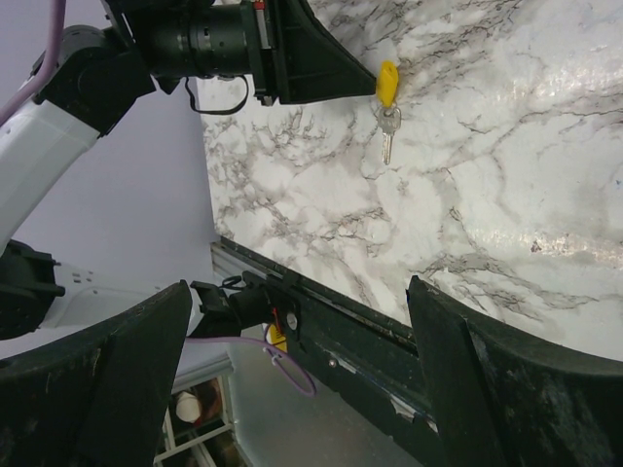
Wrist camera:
Decreasing the gripper's distance from the yellow key at column 387, row 77 requires a lateral move to the right.
From the small silver key at column 390, row 117, the spot where the yellow key at column 387, row 77 is lies, in the camera's frame, 8 millimetres left, 27 millimetres up and 26 millimetres back.
